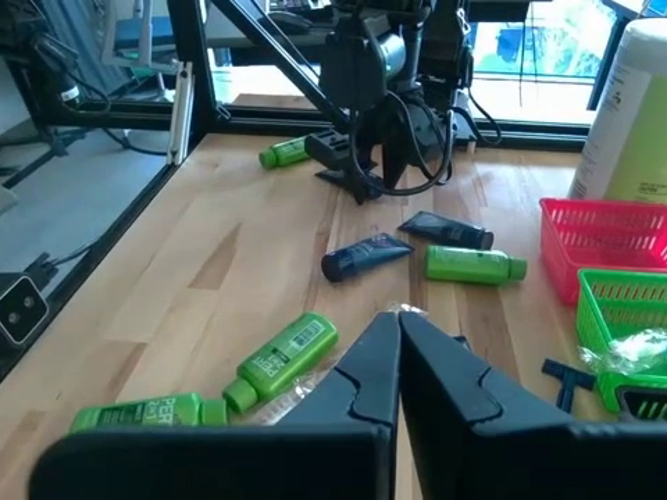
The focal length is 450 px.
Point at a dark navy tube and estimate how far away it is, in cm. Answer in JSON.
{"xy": [381, 249], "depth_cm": 46.2}
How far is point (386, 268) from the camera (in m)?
0.46
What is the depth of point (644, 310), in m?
0.39
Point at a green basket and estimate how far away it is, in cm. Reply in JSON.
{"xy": [631, 303], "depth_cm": 38.6}
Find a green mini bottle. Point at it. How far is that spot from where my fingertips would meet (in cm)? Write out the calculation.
Where the fingertips would meet: pixel (404, 325), depth ≈ 10.9 cm
Green mini bottle: pixel (182, 409), depth ≈ 29.9 cm
Forward = object depth - fingertip depth = 29.9 - 10.9 = 19.0 cm
Right of the fingertips ≈ -12.9 cm
Down from the fingertips ≈ 8.8 cm
Straight-line distance = sqrt(forward^2 + right^2 + down^2) = sqrt(19.0^2 + (-12.9)^2 + 8.8^2) = 24.6 cm
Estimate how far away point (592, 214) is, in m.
0.47
